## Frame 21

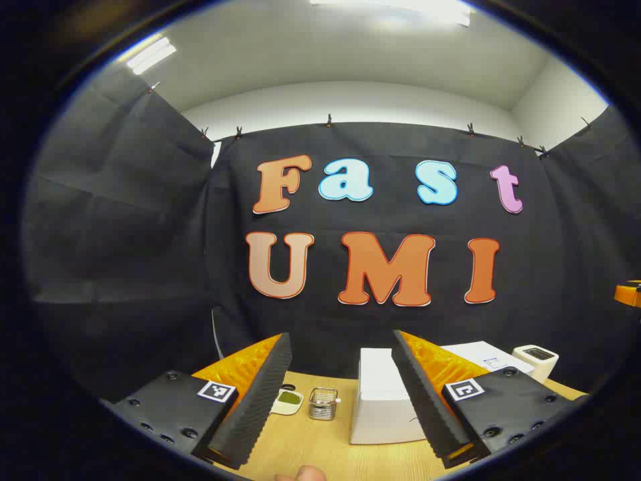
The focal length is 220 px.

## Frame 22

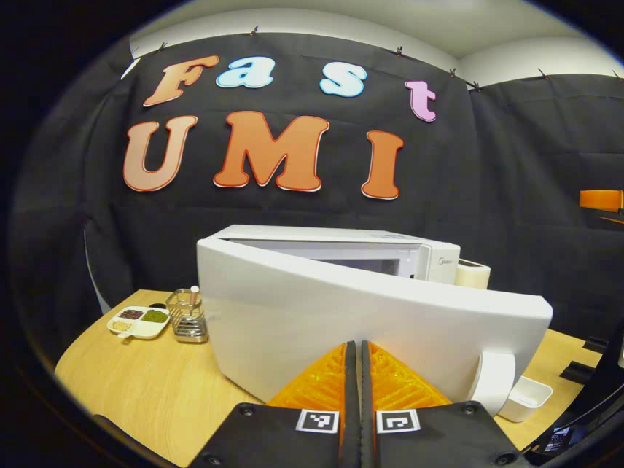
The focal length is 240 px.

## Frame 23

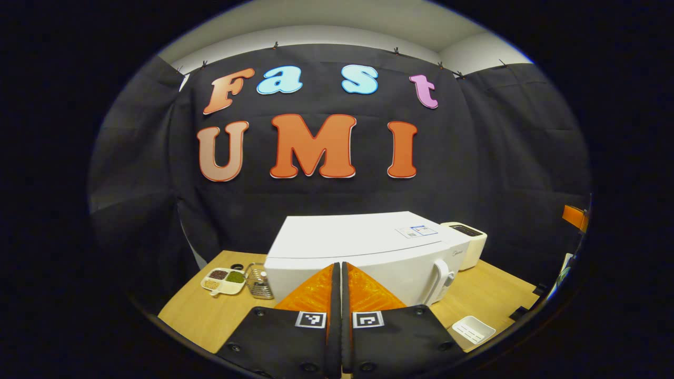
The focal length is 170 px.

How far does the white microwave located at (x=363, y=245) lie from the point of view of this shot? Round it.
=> 29 cm
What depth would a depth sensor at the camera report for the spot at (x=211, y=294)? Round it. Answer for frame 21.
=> 95 cm
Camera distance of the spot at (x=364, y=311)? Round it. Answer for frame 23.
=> 8 cm
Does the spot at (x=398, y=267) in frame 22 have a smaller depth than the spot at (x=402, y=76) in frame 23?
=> yes
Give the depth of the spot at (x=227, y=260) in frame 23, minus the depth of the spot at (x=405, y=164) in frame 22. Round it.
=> -28 cm
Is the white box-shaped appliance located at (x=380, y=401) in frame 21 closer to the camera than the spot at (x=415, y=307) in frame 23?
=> no
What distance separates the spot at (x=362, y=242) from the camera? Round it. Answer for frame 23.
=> 29 cm
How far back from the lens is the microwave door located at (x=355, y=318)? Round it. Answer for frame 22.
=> 14 cm
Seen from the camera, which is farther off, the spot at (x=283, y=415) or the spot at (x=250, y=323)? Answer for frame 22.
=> the spot at (x=250, y=323)
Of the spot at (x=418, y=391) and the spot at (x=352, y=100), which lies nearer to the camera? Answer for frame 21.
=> the spot at (x=418, y=391)
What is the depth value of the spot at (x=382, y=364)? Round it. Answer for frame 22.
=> 10 cm
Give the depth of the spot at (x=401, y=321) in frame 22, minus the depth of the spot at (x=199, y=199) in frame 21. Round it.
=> -86 cm
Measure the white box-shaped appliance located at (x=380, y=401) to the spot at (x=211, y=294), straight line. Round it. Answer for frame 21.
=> 94 cm
